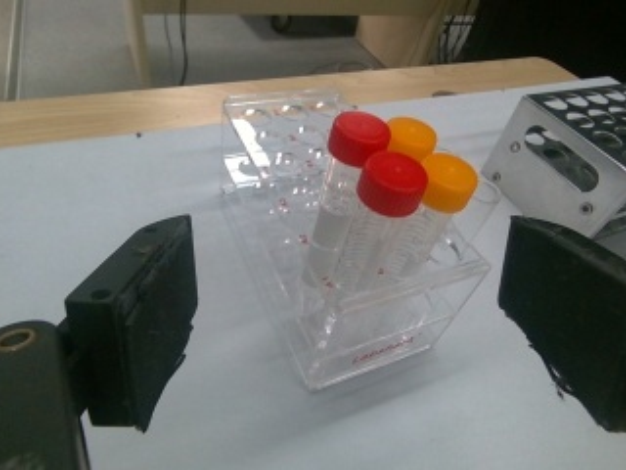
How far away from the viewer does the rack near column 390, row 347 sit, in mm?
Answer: ~212 mm
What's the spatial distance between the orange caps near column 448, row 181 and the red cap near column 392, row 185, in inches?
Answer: ~1.1 in
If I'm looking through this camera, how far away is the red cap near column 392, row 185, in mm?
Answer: ~127 mm
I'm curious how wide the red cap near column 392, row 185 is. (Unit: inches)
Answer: ~0.8 in
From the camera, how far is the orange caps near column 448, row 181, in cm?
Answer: ~14.3 cm
